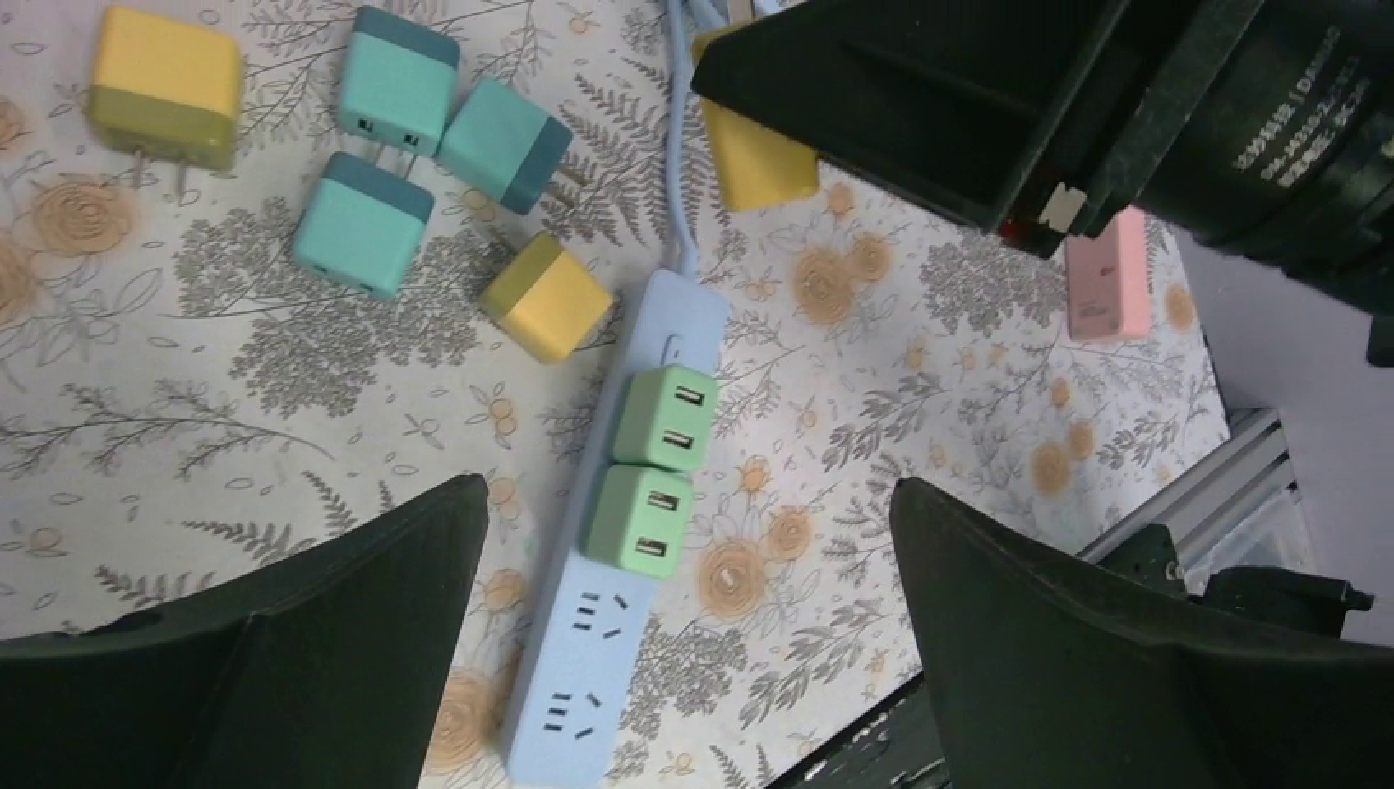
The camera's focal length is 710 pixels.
1. width of the yellow plug located at (544,299)?
0.044 metres.
2. What is the distance between the blue power strip located at (592,595) and the yellow plug located at (544,299), measured point to point?
0.129 metres.
3. camera to the yellow plug located at (544,299) distance pls
0.304 metres.
4. Tell me the distance from the viewpoint to the blue power strip located at (592,595).
0.303 metres.
